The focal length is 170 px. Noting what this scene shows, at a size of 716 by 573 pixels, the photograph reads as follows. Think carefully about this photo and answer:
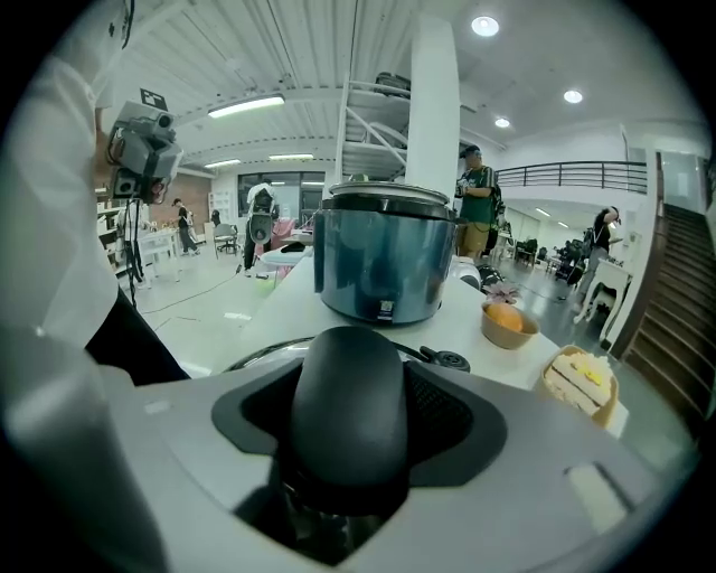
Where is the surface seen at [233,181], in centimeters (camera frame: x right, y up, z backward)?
(-439.8, 355.1, -465.9)

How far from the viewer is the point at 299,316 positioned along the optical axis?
0.993 feet

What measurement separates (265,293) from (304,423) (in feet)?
7.442

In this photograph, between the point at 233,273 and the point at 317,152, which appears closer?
the point at 233,273

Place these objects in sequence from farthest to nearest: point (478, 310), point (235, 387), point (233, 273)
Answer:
point (233, 273) > point (478, 310) > point (235, 387)

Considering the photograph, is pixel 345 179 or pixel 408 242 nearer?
pixel 408 242

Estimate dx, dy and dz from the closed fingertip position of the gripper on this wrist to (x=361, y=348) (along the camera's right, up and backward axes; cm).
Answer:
(1.0, 1.0, 0.2)

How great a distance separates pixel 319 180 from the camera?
498.1 cm

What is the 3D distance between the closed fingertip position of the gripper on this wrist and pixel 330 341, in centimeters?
1.7

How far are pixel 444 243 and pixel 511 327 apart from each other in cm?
18.9

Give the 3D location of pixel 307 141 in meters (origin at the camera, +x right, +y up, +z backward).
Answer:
(-1.330, 3.696, -3.590)

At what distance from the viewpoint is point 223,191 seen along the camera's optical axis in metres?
4.766

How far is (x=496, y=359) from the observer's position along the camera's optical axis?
0.210 meters

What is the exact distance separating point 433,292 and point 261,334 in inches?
11.12

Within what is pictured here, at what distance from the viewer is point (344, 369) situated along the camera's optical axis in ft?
0.302

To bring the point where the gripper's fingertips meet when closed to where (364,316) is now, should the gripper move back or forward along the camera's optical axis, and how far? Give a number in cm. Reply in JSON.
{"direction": "forward", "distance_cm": 14.5}

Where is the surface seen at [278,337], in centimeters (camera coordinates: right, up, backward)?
(-12.5, -8.6, -24.4)

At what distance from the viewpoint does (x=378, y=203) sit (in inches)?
7.68

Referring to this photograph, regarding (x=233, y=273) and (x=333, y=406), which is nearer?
(x=333, y=406)

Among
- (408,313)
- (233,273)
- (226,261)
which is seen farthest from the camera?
(226,261)

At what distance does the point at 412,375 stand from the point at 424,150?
1118 mm

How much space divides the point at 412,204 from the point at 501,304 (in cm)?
25.9

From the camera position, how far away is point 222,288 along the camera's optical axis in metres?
2.064

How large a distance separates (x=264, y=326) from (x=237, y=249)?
5.076 m

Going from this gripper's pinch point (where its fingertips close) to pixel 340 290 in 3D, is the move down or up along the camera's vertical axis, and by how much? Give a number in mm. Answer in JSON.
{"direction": "up", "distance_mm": 40}

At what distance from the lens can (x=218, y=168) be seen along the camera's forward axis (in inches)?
172.82

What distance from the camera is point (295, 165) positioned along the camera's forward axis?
4.640m
